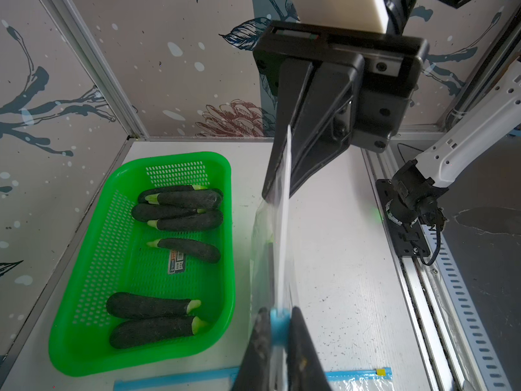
- need width of the green basket at (x=118, y=265)
(in centimeters)
- 26.4 cm
- How much length does the green basket at (x=118, y=265) have (centimeters)?
- 37.9 cm
